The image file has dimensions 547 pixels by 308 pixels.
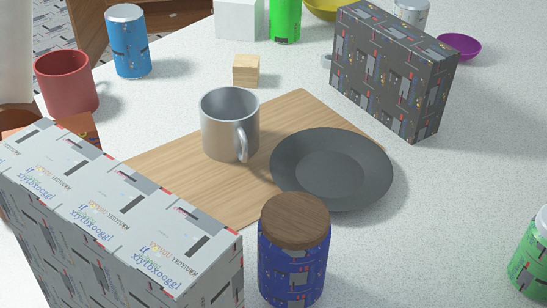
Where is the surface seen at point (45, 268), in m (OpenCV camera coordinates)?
(-0.185, 0.093, 0.412)

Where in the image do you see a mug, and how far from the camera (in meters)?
(66,87), 0.803 meters

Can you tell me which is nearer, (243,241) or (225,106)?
(243,241)

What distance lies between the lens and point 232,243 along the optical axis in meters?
0.303

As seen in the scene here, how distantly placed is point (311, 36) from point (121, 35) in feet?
1.309

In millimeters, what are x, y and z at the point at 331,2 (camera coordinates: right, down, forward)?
(136, -353, 1185)

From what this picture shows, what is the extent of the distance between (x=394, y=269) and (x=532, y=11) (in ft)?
2.834

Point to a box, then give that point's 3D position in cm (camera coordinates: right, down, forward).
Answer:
(392, 69), at (18.4, -13.0, 78.8)

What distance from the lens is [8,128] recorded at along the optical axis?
57.8cm

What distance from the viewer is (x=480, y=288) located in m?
0.616

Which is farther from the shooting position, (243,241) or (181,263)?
(243,241)

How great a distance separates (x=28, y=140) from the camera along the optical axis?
1.211 ft

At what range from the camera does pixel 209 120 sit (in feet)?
2.388

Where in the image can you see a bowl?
[462, 44]

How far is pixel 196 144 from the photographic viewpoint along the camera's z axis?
80.2 centimetres

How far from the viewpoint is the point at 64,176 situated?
0.342m

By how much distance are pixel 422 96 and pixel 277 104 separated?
25.3cm

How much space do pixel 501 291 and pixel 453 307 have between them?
0.068 m

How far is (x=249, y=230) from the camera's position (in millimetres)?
676

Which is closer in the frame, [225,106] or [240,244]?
[240,244]

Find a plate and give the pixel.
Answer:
(332, 167)
